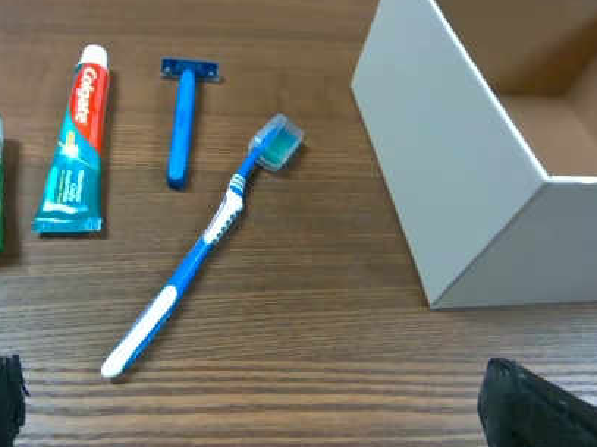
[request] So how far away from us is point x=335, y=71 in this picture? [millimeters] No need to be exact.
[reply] 373mm
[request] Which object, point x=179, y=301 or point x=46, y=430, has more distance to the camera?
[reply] point x=179, y=301
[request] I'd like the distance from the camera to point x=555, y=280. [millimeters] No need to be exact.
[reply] 255mm
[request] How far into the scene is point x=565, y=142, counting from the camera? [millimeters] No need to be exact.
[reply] 371mm
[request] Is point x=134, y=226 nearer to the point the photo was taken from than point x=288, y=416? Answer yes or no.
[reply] no
